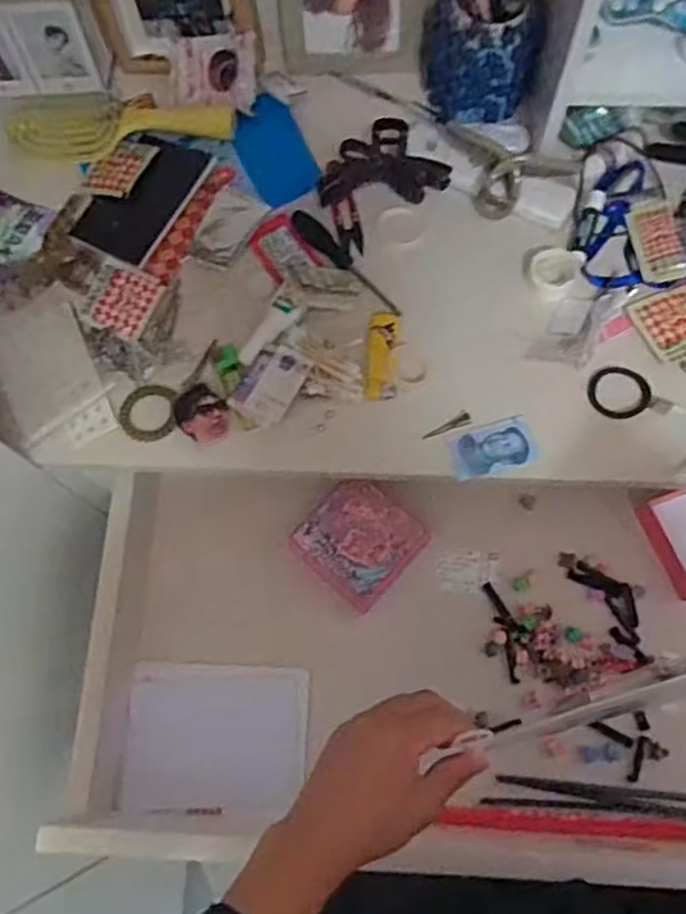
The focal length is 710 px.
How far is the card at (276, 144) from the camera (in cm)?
67.5
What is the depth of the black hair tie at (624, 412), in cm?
58.9
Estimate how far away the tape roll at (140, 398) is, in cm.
59.9
